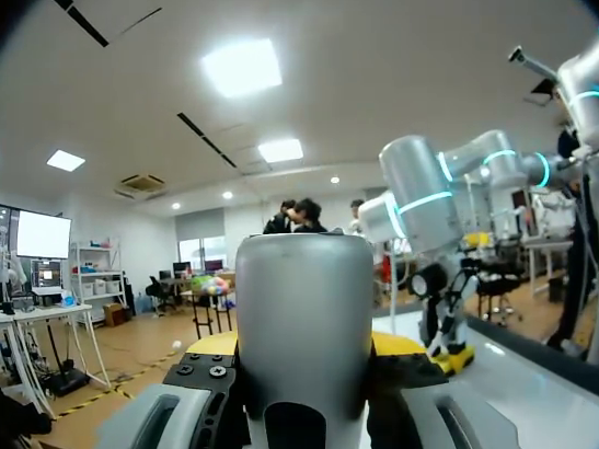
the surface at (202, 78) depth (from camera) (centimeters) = 168
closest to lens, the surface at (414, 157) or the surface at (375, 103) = surface at (414, 157)
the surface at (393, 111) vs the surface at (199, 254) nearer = surface at (393, 111)
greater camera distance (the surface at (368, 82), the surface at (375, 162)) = surface at (375, 162)
